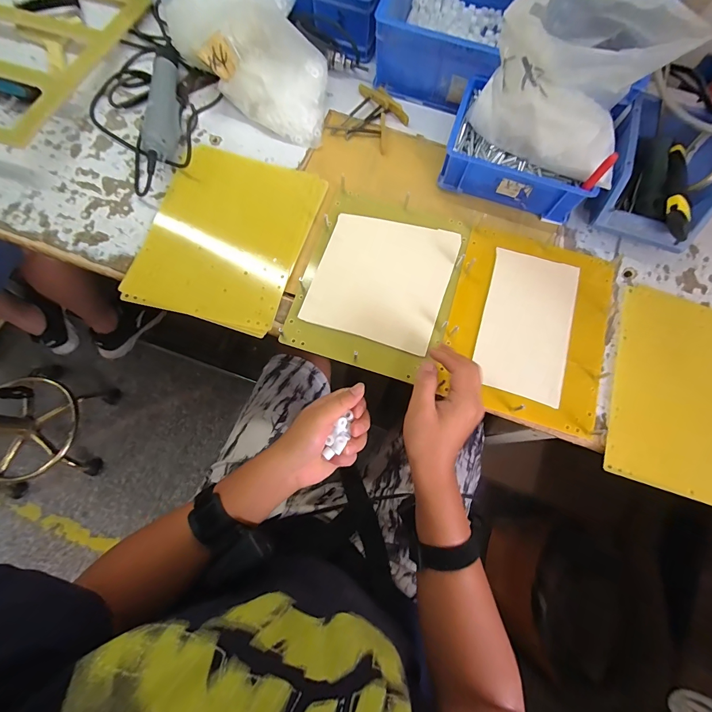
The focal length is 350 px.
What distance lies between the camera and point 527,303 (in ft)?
1.513

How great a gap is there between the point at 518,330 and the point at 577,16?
0.356 meters

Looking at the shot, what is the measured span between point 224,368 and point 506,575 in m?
1.025

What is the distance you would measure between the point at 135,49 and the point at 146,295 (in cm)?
44.7

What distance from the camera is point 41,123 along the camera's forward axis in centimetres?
49.5

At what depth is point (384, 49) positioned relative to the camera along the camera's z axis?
19.86 inches

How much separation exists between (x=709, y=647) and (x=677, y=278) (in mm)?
644

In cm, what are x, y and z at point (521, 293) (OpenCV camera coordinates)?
(21.8, -8.3, 46.6)

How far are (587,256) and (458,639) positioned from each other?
48.0 centimetres

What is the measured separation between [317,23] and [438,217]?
0.362m

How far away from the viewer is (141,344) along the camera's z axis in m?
1.143

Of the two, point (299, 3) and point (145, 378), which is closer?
point (299, 3)

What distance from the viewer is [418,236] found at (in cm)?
47.9

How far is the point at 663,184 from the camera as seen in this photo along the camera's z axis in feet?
1.479

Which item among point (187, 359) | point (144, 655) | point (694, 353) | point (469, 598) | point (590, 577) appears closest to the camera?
point (144, 655)

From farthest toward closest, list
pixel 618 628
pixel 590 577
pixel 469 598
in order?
pixel 590 577
pixel 618 628
pixel 469 598

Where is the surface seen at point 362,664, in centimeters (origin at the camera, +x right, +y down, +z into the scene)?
(0.5, 23.0, 26.4)

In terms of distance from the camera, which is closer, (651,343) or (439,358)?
(439,358)

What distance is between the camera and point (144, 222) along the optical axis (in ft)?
1.571

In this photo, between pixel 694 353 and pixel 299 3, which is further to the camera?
pixel 299 3

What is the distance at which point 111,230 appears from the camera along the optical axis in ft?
1.550

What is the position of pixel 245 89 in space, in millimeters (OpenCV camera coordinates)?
(-154, -370, 491)

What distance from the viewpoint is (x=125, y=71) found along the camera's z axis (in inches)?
21.83
